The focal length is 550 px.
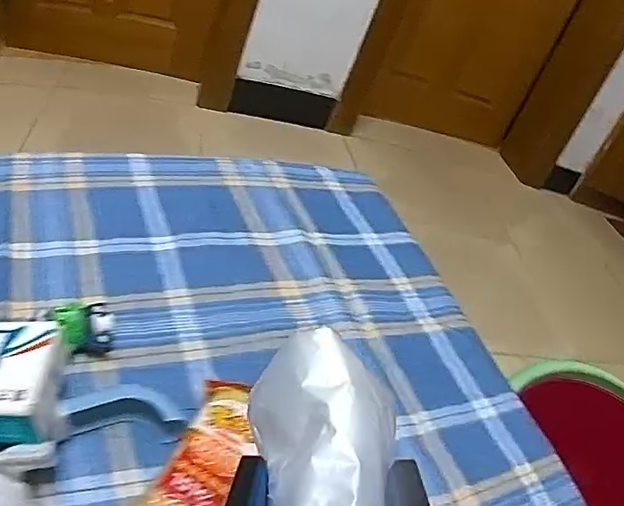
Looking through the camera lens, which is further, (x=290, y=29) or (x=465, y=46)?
(x=465, y=46)

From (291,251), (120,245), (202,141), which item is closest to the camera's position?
(120,245)

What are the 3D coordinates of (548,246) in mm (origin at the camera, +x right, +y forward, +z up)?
(830, 1821, 41)

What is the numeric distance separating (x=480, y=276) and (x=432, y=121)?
958 millimetres

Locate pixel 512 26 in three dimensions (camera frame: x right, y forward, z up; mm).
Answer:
(788, 1994, 942)

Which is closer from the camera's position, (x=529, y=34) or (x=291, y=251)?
(x=291, y=251)

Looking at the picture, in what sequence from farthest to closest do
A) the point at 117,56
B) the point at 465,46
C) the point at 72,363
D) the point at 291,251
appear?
the point at 465,46
the point at 117,56
the point at 291,251
the point at 72,363

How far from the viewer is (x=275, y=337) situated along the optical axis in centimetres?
29.3

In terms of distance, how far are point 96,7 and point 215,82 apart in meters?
0.558

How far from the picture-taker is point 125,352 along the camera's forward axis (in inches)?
10.02

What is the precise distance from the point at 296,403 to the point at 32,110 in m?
1.668

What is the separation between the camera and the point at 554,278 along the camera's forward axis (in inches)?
65.08

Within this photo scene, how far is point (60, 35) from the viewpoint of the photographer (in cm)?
175.3

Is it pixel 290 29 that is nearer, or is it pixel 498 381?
pixel 498 381

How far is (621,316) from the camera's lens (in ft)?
5.347

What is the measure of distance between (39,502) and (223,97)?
1.709 m

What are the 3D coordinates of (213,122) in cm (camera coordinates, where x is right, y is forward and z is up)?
(-31.3, 170.9, 42.3)

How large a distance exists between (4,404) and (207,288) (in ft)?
0.490

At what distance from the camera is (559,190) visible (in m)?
2.271

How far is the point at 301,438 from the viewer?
0.109m

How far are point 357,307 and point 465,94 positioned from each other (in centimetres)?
206.1

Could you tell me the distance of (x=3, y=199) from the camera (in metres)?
0.313

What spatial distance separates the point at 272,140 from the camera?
1728mm
